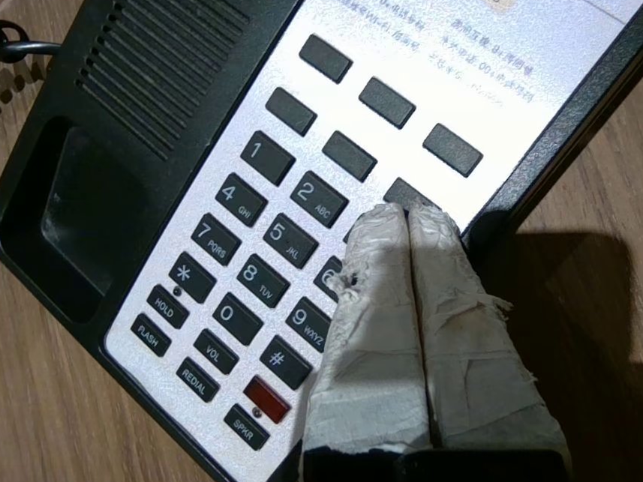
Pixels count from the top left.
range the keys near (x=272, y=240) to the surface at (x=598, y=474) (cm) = 12.9
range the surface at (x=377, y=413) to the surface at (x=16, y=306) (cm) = 21.2
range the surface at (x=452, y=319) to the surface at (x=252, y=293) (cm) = 8.3
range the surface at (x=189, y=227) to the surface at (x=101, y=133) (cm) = 4.8
